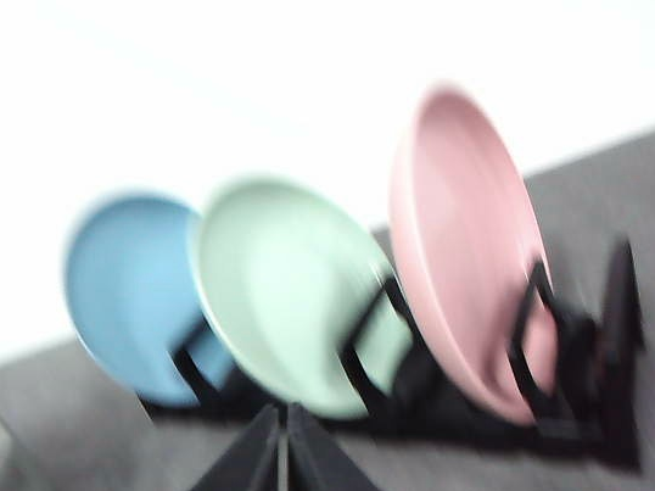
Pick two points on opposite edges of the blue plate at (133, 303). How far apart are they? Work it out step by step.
Physical size ≈ 19.0 cm
Opposite edges: (129, 195), (137, 393)
Size in pixels = √((137 − 129)² + (393 − 195)²) = 198 px
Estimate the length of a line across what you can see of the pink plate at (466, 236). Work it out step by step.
Physical size ≈ 19.0 cm
Opposite edges: (424, 100), (519, 423)
Size in pixels = √((519 − 424)² + (423 − 100)²) = 337 px
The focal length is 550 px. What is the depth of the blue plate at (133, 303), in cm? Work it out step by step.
Distance from the camera = focal length × physical size ÷ size in pixels = 550 × 19.0 ÷ 198 = 52.8 cm
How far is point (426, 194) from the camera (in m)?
0.35
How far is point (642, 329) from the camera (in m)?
0.39
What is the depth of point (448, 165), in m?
0.37
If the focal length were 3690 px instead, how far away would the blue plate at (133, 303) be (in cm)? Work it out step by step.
Distance from the camera = focal length × physical size ÷ size in pixels = 3690 × 19.0 ÷ 198 = 354.1 cm
